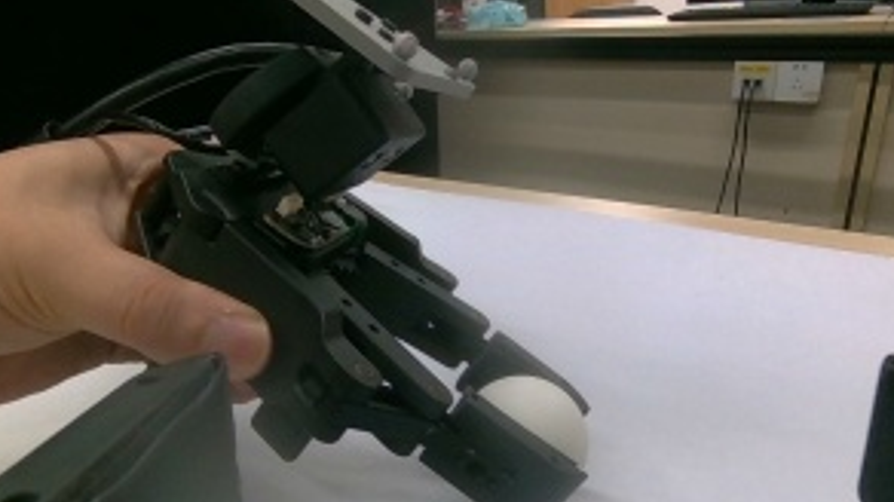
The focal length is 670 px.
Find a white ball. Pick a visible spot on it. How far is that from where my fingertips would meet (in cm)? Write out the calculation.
Where the fingertips would meet: pixel (538, 372), depth ≈ 11.2 cm
White ball: pixel (528, 399), depth ≈ 19.3 cm
Forward = object depth - fingertip depth = 19.3 - 11.2 = 8.1 cm
Right of the fingertips ≈ 0.3 cm
Down from the fingertips ≈ 1.3 cm
Straight-line distance = sqrt(forward^2 + right^2 + down^2) = sqrt(8.1^2 + 0.3^2 + 1.3^2) = 8.2 cm
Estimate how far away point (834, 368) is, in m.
0.286
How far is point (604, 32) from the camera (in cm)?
159.5
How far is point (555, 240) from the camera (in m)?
0.450
